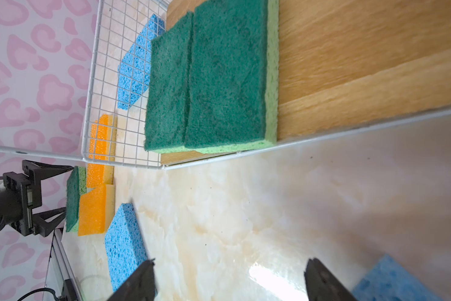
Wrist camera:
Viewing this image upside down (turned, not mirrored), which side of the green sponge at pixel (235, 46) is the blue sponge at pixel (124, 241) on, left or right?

right

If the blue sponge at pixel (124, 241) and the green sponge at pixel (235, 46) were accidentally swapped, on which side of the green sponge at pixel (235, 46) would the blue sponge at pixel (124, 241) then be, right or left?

right

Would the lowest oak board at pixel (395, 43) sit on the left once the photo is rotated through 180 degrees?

yes

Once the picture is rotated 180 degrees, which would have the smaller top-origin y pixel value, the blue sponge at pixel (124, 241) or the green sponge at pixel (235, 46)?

the blue sponge

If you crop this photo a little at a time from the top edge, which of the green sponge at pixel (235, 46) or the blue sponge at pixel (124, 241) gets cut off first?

the green sponge

